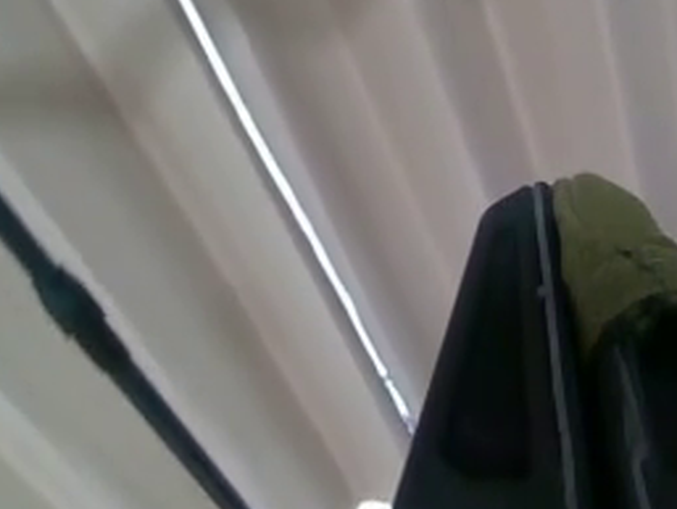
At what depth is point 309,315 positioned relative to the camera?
41.03 inches

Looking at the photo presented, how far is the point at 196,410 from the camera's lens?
1093 millimetres

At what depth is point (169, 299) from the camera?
1008 mm

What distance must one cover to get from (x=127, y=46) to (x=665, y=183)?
0.611m

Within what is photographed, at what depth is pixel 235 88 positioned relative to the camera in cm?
83.7

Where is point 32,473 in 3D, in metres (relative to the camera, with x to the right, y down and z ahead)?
(-0.383, 0.279, 1.186)

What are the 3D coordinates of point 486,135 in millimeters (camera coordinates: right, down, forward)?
(157, -128, 917)

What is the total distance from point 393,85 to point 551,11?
0.574ft

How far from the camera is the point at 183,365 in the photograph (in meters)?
1.052

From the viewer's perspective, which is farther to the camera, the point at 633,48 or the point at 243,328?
the point at 243,328

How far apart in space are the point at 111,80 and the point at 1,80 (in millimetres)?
93

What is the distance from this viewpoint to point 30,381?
1.057 m

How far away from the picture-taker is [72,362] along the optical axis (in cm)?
105.9

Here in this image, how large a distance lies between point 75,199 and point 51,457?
1.329ft

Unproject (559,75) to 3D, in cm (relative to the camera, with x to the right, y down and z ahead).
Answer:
(23.2, -19.0, 89.2)

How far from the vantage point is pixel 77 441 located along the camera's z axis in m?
1.134

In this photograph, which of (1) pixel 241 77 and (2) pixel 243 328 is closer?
(1) pixel 241 77

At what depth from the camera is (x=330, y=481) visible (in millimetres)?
1276

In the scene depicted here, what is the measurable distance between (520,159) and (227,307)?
385 mm

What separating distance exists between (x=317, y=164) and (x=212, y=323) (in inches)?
10.25
